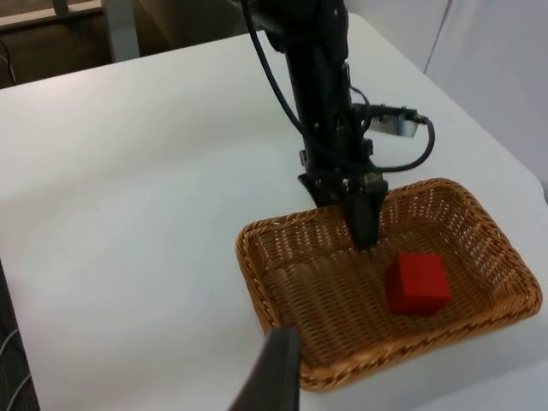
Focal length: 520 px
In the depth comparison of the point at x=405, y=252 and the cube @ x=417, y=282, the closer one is the cube @ x=417, y=282.
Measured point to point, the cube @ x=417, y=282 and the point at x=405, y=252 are 3.9 in apart.
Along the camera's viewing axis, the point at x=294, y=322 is 22.1 in out.
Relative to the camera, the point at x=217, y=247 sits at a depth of 24.6 in.
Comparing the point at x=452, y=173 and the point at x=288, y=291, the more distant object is the point at x=452, y=173.
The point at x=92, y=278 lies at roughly 23.0 in from the camera.
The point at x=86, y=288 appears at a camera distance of 22.6 in.
